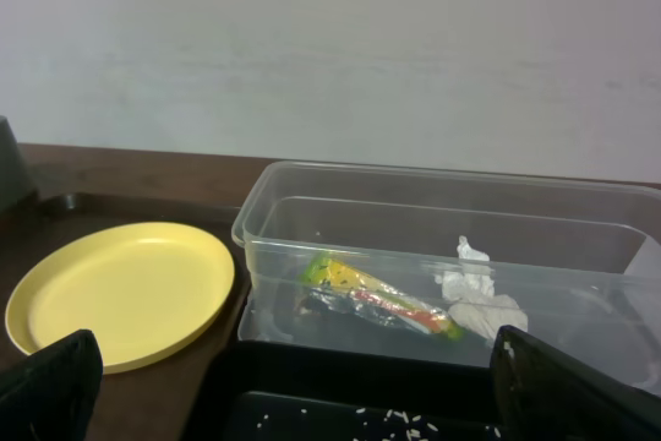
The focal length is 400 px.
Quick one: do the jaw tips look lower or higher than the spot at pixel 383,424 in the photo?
higher

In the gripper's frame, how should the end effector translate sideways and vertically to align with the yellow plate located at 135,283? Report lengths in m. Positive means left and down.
(0.142, 0.135)

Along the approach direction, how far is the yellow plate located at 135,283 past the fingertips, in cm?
23.5

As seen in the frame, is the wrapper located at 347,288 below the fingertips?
no

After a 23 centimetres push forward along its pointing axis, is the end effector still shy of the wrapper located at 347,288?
no

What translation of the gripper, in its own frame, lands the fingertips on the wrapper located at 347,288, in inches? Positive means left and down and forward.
(-1.6, 3.5, 6.3)

